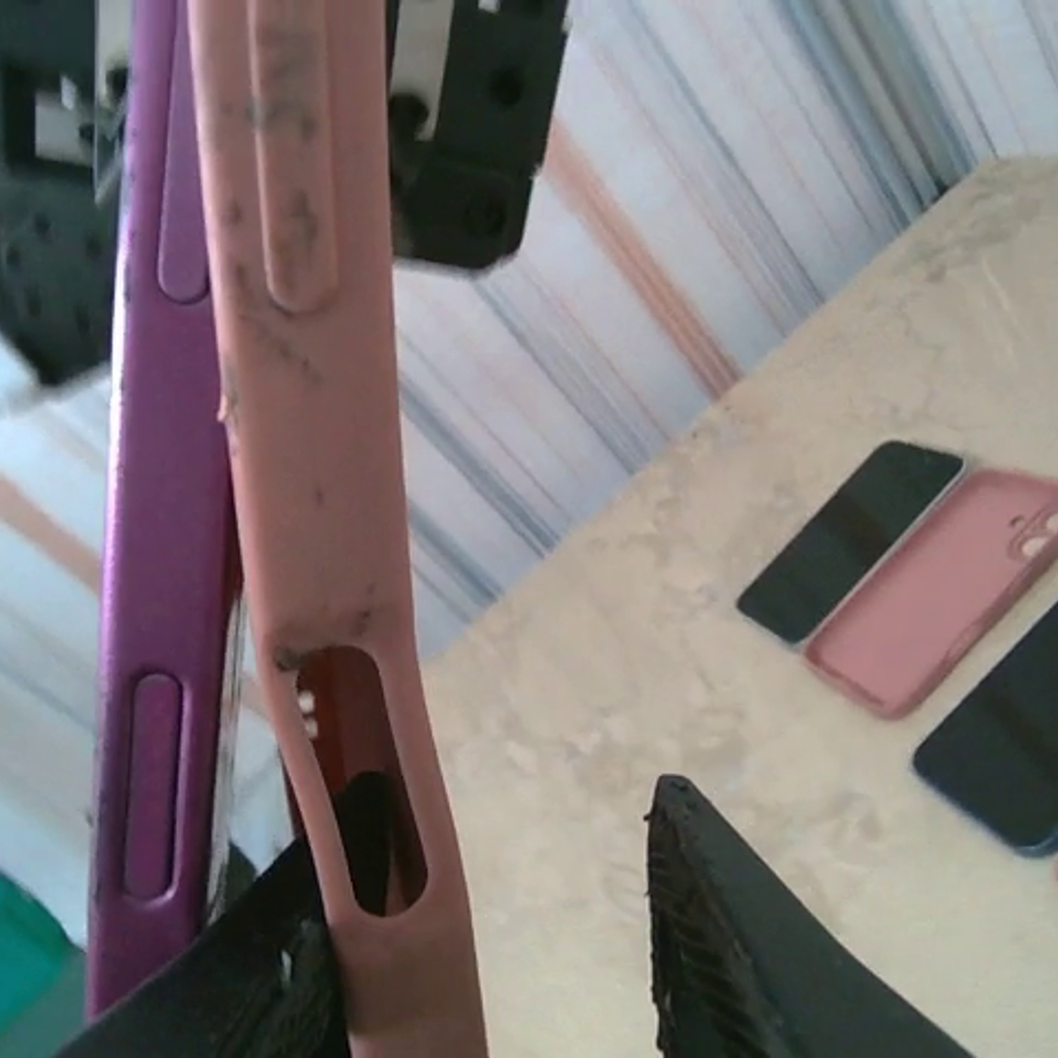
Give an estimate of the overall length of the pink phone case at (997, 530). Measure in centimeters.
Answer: 15.3 cm
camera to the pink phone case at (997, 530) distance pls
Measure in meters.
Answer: 0.448 m
